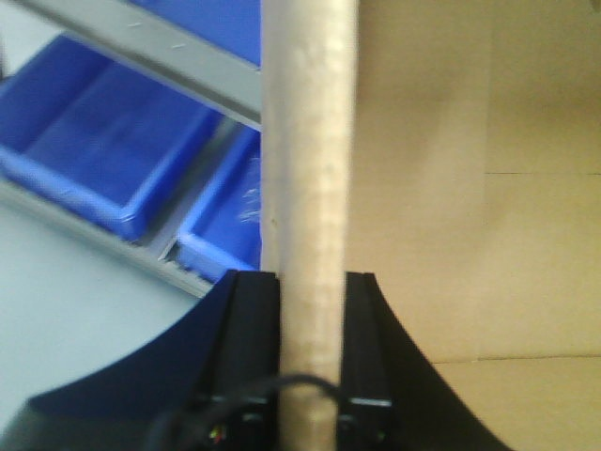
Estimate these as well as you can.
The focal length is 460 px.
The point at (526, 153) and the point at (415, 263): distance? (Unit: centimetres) 10.4 cm or so.
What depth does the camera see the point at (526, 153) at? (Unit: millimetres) Around 311 mm.
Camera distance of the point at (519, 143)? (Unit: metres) About 0.310 m from the camera.
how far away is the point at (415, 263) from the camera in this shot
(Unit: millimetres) About 309 mm.
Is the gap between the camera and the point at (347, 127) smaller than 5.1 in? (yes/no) Yes
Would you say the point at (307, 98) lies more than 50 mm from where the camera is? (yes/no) Yes
